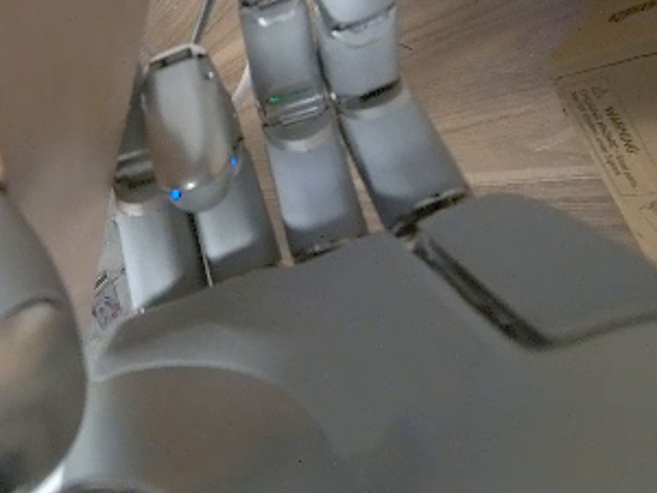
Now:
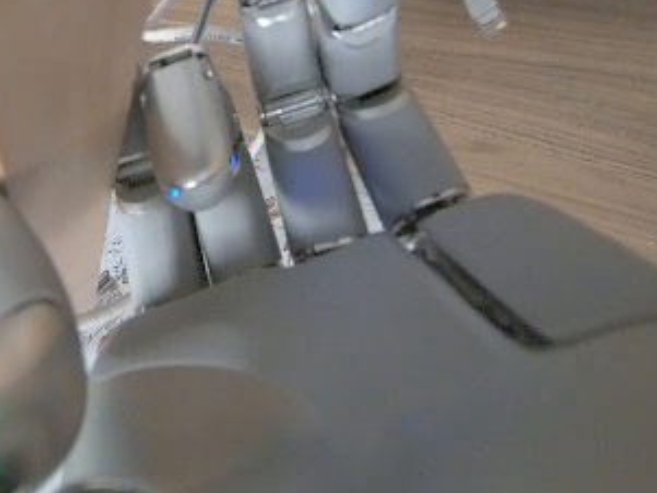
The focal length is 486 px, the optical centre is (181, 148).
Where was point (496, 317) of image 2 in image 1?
on the gripper
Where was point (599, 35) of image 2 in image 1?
out of view
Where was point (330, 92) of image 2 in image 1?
moved
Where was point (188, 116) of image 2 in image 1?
moved
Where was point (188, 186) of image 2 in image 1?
moved
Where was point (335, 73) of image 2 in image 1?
moved
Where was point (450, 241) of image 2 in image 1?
on the gripper
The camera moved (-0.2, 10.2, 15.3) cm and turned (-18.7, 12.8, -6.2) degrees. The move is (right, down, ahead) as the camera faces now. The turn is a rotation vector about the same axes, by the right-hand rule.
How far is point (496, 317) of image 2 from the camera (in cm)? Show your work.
Match in image 1: it moves with the camera, so can't triangulate
Depth ≈ 6.3 cm
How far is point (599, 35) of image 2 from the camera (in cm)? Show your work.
Match in image 1: out of view, so can't triangulate
Depth ≈ 28.2 cm
